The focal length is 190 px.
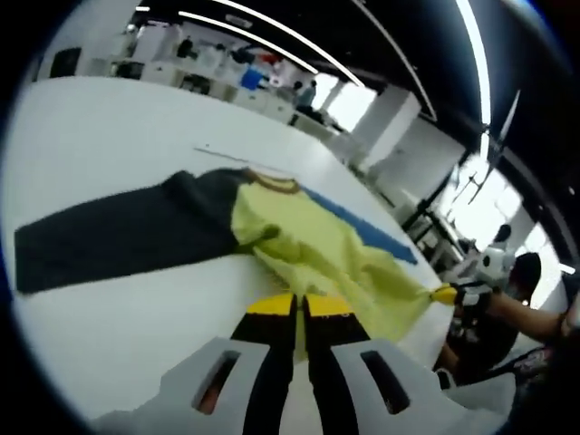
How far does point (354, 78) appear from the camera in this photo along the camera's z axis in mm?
4341

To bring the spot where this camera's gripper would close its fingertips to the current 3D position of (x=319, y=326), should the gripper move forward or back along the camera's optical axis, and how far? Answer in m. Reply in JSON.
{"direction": "back", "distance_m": 0.050}

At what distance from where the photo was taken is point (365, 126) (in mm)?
3951

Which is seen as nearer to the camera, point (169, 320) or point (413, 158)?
point (169, 320)

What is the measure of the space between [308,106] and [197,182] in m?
2.750

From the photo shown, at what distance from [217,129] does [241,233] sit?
1.252ft

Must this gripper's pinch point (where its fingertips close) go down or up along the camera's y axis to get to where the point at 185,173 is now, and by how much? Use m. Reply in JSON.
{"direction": "up", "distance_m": 0.107}

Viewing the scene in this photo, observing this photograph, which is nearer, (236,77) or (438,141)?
(236,77)

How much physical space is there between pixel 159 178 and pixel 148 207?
0.066 meters

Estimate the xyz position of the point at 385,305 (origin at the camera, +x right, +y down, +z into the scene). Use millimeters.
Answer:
(138, 147, 256)

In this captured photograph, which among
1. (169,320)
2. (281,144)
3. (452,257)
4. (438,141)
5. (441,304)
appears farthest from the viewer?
(438,141)

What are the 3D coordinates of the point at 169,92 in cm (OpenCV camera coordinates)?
(-51.1, -47.4, 52.3)

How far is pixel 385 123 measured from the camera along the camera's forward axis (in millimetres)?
3556

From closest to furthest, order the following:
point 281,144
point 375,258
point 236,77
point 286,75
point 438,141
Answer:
1. point 375,258
2. point 281,144
3. point 236,77
4. point 438,141
5. point 286,75

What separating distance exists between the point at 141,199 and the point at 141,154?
0.120m

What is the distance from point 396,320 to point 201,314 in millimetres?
267

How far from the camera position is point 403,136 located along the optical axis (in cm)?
408.0

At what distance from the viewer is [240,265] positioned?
0.691 ft

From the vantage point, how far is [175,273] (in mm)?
156

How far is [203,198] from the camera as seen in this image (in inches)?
9.66

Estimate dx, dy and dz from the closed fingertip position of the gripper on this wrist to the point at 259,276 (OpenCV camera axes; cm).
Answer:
(-4.2, 2.4, 8.8)

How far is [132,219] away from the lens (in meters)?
0.157

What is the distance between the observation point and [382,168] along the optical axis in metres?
4.378

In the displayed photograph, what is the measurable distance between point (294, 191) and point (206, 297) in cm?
28.9

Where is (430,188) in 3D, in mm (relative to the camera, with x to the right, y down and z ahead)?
(2963, -548, 3564)

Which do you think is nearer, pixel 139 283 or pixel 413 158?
pixel 139 283

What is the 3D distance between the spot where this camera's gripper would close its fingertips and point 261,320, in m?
0.049
